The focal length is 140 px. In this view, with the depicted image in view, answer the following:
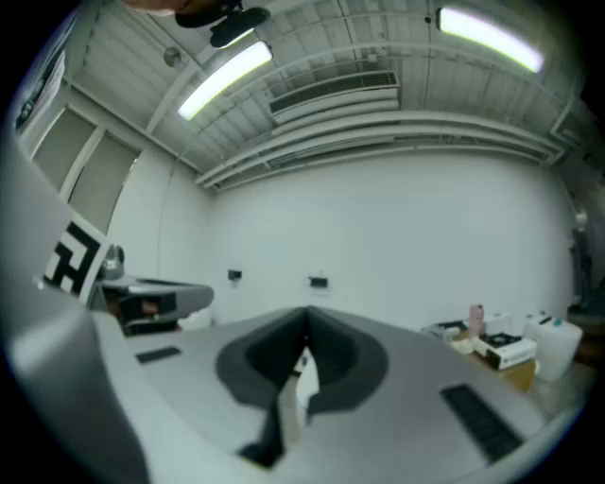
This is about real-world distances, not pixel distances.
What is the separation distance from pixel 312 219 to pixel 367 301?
1006mm

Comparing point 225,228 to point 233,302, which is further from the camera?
point 225,228

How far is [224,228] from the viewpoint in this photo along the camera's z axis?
2.206 meters

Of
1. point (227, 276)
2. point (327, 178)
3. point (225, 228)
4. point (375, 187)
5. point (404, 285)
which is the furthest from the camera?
point (225, 228)

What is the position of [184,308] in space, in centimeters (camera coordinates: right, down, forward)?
(-11.8, 6.9, 10.5)

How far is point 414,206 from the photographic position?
119.6 cm

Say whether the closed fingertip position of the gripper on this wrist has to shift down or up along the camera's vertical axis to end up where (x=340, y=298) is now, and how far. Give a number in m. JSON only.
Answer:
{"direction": "down", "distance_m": 0.512}

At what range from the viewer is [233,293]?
175.5cm

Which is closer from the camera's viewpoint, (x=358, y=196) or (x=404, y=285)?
(x=404, y=285)

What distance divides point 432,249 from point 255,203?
2.243 meters

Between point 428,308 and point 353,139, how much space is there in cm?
192.6

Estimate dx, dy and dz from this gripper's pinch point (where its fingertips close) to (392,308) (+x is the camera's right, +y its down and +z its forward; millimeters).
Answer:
(757, 561, 936)

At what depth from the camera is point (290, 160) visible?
192.1 cm

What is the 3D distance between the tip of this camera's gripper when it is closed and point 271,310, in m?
1.609

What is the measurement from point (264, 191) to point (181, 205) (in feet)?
5.251

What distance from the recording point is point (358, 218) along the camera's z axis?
1.391 m

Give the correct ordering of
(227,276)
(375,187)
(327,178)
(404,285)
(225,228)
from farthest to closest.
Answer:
(225,228) > (227,276) > (327,178) > (375,187) > (404,285)

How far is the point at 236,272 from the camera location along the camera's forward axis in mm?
1747

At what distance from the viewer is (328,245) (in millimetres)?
1438

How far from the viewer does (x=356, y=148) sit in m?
1.547

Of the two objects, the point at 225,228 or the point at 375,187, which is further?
the point at 225,228

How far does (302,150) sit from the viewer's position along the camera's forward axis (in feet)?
5.612

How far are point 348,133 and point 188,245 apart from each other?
2942mm

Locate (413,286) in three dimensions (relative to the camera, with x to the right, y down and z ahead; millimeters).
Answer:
(933, 428, 1024)

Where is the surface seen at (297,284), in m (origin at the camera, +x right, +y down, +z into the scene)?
(-0.090, 0.487, 1.445)

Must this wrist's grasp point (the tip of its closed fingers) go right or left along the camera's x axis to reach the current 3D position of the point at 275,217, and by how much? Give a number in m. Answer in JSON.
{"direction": "left", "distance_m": 0.388}

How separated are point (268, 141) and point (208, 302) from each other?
1.883 metres
